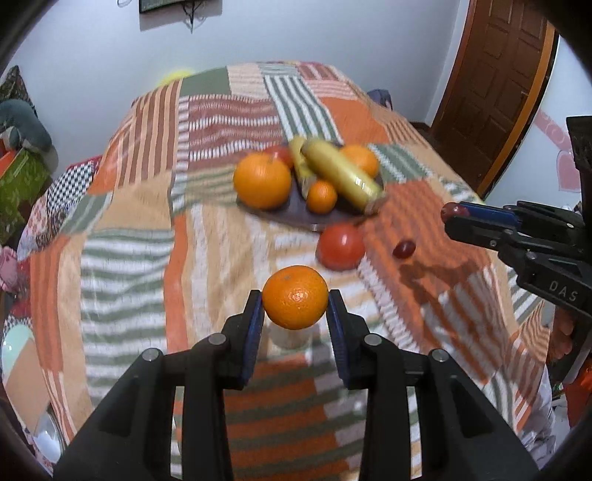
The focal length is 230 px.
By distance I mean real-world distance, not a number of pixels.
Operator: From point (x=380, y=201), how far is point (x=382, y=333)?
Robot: It's about 13.7 cm.
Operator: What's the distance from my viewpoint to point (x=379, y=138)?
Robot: About 41.4 cm.
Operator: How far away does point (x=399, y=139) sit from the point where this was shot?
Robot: Estimated at 43.7 cm.
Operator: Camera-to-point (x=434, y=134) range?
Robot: 175.5 cm or so.
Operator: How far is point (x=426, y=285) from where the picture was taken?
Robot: Looks like 20.4 cm.
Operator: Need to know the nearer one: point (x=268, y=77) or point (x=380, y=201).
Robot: The closer one is point (x=380, y=201).
